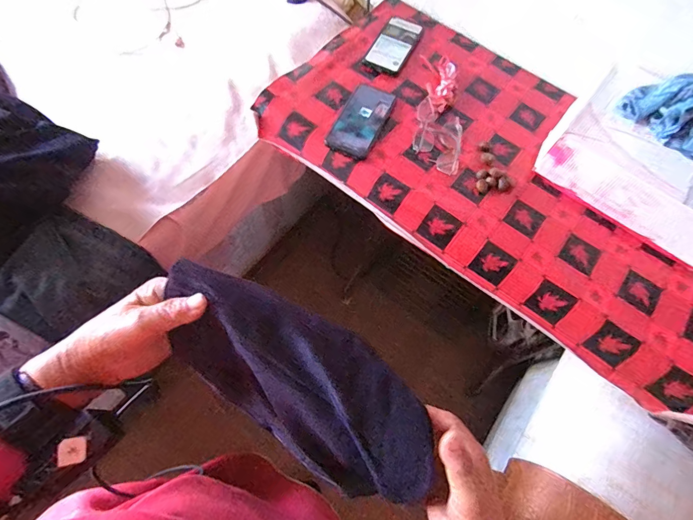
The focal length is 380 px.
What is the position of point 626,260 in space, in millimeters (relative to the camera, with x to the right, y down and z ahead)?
(446, 1, 613)

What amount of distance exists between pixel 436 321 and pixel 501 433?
0.45m

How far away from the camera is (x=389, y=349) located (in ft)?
4.49

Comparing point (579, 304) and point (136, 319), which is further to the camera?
point (579, 304)

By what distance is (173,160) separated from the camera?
2.300 feet

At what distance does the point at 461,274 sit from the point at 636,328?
0.26 meters

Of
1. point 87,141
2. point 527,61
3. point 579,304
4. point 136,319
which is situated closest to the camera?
point 136,319

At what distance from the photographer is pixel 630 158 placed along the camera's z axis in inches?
23.16

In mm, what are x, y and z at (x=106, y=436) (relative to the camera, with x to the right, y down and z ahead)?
(-186, 137, 299)

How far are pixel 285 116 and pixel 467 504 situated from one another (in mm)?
635

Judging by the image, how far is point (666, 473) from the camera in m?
0.61

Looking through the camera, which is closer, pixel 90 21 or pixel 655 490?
pixel 655 490

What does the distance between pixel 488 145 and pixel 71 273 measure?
0.72 meters

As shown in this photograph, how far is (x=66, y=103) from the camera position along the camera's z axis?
0.75 m

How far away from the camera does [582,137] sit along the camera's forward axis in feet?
1.95

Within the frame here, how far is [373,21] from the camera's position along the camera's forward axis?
31.85 inches

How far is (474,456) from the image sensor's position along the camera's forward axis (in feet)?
0.96

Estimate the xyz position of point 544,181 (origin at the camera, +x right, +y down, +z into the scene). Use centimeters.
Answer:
(34.7, -13.8, 67.3)

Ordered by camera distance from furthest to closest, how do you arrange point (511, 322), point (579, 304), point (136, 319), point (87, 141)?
1. point (511, 322)
2. point (87, 141)
3. point (579, 304)
4. point (136, 319)

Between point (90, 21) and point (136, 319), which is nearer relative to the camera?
point (136, 319)

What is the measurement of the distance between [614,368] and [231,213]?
0.71 metres

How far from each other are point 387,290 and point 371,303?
0.07 m

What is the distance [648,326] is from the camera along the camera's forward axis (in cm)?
56.5
